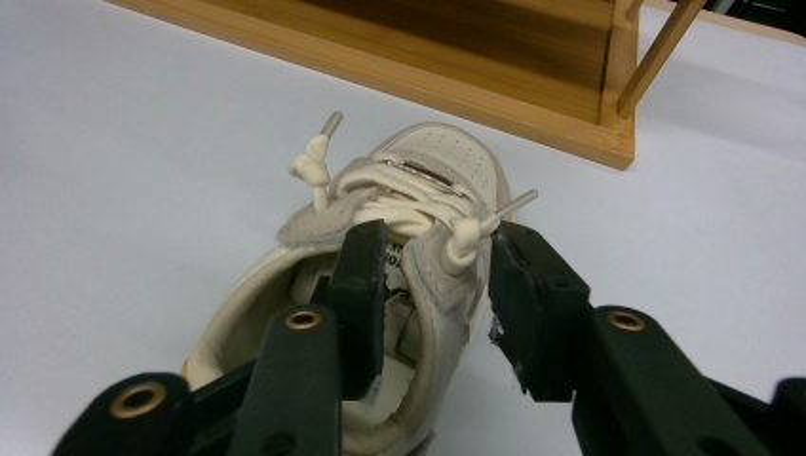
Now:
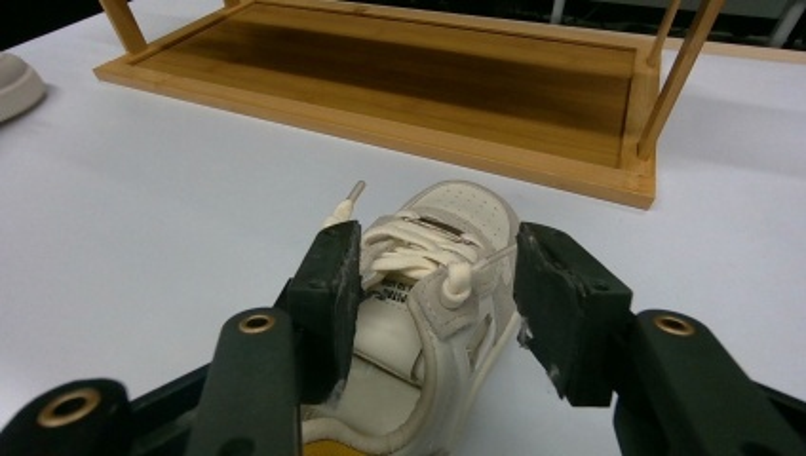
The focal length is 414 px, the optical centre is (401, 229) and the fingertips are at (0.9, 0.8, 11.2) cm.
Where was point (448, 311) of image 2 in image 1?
[450, 277]
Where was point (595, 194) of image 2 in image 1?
[574, 151]
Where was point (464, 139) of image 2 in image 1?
[440, 78]
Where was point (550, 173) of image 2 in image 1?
[530, 124]
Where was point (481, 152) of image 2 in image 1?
[458, 95]
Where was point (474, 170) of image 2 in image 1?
[449, 114]
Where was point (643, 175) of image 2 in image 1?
[623, 134]
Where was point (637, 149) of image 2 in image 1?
[618, 106]
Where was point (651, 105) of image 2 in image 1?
[631, 62]
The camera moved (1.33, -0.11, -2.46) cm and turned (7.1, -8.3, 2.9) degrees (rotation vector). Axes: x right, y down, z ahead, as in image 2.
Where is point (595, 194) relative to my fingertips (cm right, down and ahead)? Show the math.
Same point in image 1: (574, 151)
Lens distortion: small
Without the rotation = (574, 151) rotated by (-7.1, 8.3, -2.9) degrees = (642, 189)
Disparity in x = 642 - 595 = 47 px
Pixels from centre = 642 - 401 = 241 px
Depth = (focal length * move right - pixels from centre * move ahead) / disparity = (414 * 1.33 - 241 * (-2.46)) / 47 = (550.62 - (-592.86)) / 47 = 1143.48 / 47 = 24.3 cm
Right of the camera = (x - centre x) * depth / focal length = (595 - 401) * 24.3 / 414 = 11.4 cm
Down from the camera = (y - centre y) * depth / focal length = (194 - 229) * 24.3 / 414 = -2.1 cm
From the fingertips = (right, down, depth) - fingertips = (11.4, -2.1, 24.3) - (0.9, 0.8, 11.2) = (10.5, -2.9, 13.1) cm
Between the fingers? no
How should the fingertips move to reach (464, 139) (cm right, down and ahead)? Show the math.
Same point in image 1: (440, 78)
Lens distortion: small
Without the rotation = (440, 78) rotated by (-7.1, 8.3, -2.9) degrees = (493, 128)
Disparity in x = 493 - 464 = 29 px
Pixels from centre = 493 - 401 = 92 px
Depth = (focal length * move right - pixels from centre * move ahead) / disparity = (414 * 1.33 - 92 * (-2.46)) / 29 = (550.62 - (-226.32)) / 29 = 776.94 / 29 = 26.8 cm
Right of the camera = (x - centre x) * depth / focal length = (464 - 401) * 26.8 / 414 = 4.1 cm
Down from the camera = (y - centre y) * depth / focal length = (139 - 229) * 26.8 / 414 = -5.8 cm
From the fingertips = (right, down, depth) - fingertips = (4.1, -5.8, 26.8) - (0.9, 0.8, 11.2) = (3.2, -6.6, 15.6) cm
Between the fingers? no
